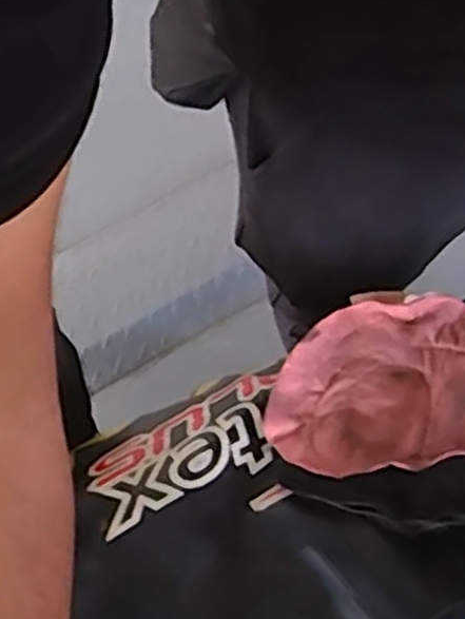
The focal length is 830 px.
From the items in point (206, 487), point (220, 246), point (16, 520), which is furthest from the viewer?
point (220, 246)

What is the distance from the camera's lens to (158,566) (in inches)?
18.22

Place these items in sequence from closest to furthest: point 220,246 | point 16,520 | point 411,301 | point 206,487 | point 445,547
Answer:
point 16,520
point 445,547
point 206,487
point 411,301
point 220,246

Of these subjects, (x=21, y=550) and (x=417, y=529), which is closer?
(x=21, y=550)

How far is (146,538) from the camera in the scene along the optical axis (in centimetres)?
47.2

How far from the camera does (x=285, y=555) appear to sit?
1.521ft

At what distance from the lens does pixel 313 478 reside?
483 millimetres

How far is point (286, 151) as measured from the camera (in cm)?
57.1

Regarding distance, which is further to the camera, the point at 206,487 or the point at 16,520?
the point at 206,487

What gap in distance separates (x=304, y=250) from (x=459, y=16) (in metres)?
0.209

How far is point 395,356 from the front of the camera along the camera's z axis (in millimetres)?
541

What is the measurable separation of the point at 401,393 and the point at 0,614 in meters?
0.322

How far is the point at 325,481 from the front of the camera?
48.1cm

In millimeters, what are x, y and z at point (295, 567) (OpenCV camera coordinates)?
(36, 146, 458)

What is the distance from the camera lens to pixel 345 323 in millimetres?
554

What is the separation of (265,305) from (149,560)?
3.167 ft

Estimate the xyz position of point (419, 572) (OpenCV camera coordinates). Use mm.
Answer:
(101, 142, 438)

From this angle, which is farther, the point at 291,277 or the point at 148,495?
the point at 291,277

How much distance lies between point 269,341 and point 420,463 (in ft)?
2.996

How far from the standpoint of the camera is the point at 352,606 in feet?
1.433

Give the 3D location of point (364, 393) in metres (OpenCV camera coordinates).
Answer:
(0.084, 0.054, 0.525)

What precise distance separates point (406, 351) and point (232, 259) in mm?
929

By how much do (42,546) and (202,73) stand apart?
42.0 cm
